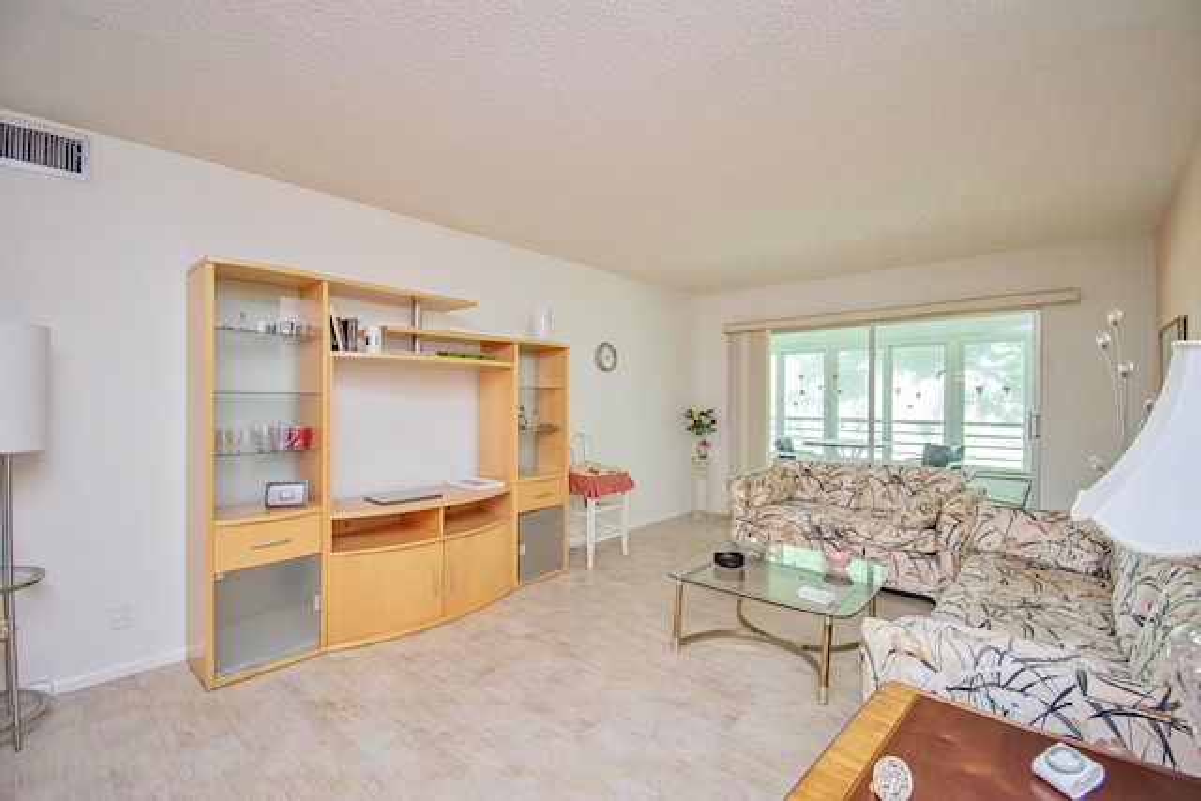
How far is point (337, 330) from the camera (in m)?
2.91
